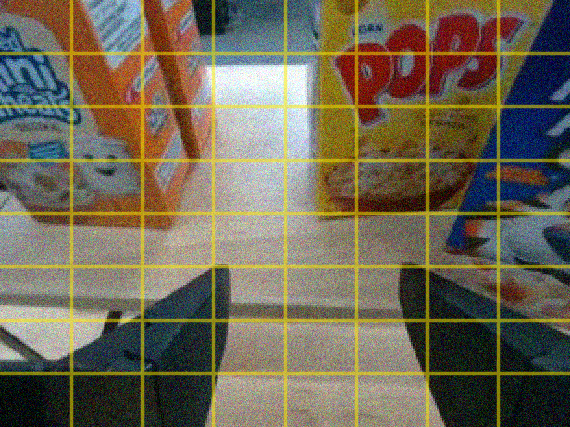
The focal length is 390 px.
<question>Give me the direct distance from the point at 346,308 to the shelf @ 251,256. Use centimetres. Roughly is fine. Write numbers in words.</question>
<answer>five centimetres</answer>
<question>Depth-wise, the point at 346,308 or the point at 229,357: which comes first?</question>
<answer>the point at 346,308</answer>
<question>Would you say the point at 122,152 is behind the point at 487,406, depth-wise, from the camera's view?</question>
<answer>yes</answer>
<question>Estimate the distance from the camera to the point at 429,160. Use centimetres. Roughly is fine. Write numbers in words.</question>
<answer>sixteen centimetres</answer>
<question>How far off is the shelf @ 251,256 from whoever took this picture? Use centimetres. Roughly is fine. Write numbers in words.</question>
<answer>seventeen centimetres</answer>
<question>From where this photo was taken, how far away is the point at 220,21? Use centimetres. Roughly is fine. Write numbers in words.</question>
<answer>two hundred fifty-four centimetres</answer>
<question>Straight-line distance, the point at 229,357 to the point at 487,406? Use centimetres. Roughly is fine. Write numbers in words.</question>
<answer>twenty-five centimetres</answer>
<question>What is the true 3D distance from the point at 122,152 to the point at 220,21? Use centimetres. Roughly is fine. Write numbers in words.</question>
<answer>two hundred seventy-two centimetres</answer>
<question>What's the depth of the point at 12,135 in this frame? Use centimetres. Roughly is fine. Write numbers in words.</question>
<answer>fifteen centimetres</answer>
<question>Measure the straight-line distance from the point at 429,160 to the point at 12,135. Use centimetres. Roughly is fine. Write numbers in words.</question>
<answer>seventeen centimetres</answer>
